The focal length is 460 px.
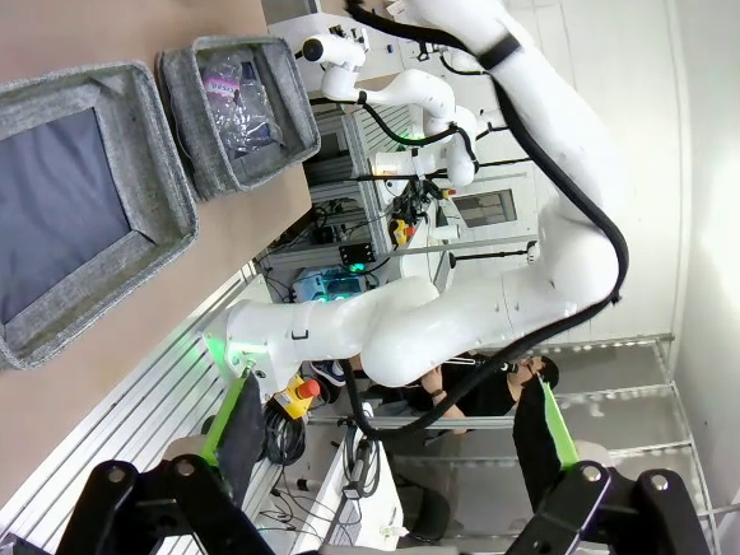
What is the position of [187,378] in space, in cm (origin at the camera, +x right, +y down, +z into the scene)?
(-32.1, 17.9, 76.1)

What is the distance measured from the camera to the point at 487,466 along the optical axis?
254.4 centimetres

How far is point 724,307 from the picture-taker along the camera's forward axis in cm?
214.1

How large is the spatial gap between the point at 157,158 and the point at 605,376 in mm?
3320

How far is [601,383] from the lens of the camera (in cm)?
299.1

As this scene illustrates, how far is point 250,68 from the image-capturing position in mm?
738

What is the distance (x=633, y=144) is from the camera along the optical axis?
7.846ft

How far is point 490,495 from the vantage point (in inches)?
94.22

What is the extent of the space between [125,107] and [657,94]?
2.785m

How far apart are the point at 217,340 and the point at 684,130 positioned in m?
2.811

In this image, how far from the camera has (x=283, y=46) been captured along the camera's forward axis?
73.9 cm

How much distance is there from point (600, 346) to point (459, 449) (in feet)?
4.687

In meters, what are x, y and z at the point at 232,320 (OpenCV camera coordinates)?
(-0.267, 0.083, 0.870)

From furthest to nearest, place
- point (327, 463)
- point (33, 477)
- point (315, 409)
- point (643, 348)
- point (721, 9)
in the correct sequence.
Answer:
1. point (643, 348)
2. point (721, 9)
3. point (315, 409)
4. point (327, 463)
5. point (33, 477)

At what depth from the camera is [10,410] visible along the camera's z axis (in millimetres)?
325

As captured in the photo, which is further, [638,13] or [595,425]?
[595,425]

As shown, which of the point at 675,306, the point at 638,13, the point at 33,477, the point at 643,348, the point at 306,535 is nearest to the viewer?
the point at 33,477

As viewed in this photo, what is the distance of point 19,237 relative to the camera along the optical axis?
0.349 m

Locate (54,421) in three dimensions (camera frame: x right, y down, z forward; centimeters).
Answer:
(-31.6, 14.5, 37.2)

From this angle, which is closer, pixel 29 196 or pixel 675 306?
pixel 29 196

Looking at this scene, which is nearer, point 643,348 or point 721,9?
point 721,9

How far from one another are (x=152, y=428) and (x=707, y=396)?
3.067 metres

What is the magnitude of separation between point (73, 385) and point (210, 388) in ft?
1.376
